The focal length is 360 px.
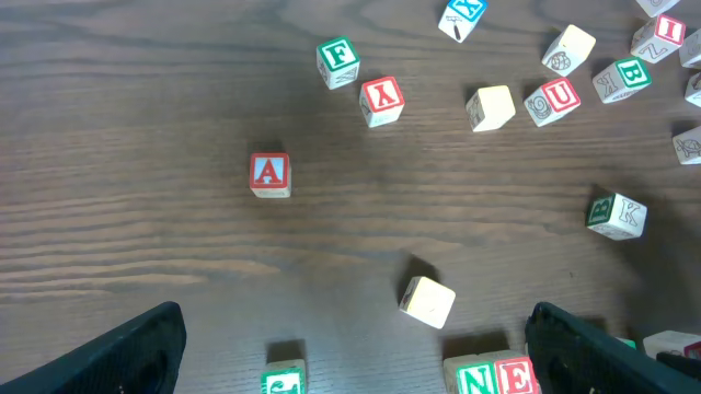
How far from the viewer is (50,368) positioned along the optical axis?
0.201ft

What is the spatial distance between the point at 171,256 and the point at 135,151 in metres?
0.100

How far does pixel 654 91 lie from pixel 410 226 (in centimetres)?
30.8

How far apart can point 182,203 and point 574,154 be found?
0.369m

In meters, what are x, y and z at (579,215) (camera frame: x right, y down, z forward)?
(0.214, 0.017, 0.332)

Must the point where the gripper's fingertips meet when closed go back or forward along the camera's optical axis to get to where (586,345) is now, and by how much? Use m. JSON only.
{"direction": "back", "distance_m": 0.025}

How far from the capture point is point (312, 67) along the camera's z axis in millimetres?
345

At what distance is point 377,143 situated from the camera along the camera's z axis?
0.332 metres

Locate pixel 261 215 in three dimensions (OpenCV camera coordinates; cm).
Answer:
(-7.9, 1.5, 30.7)

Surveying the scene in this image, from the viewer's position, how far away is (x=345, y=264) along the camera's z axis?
11.94 inches

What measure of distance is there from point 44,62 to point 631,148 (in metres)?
0.570

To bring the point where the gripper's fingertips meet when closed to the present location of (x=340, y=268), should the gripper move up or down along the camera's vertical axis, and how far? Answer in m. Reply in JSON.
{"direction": "down", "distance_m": 0.027}

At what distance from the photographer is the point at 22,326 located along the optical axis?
10.68 inches

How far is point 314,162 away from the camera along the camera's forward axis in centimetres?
32.3

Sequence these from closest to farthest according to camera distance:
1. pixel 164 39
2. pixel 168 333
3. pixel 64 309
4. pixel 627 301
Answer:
pixel 168 333, pixel 64 309, pixel 627 301, pixel 164 39

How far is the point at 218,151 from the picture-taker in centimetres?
31.7

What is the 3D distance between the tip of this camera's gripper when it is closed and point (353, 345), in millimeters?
212

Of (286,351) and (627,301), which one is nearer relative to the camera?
(286,351)

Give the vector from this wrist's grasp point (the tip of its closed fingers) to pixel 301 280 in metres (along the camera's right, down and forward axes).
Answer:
(-0.042, 0.036, 0.202)

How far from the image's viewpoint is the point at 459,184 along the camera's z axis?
1.081 feet

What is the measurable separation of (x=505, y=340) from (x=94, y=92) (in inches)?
16.74

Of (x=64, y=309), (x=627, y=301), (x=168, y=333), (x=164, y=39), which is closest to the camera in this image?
(x=168, y=333)

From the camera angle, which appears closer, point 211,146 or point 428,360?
point 428,360

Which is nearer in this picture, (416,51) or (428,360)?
(428,360)

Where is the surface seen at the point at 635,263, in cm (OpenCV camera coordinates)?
(26.2, 6.1, 32.6)

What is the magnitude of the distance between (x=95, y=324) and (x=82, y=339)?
0.045 feet

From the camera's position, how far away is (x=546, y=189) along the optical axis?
0.335 meters
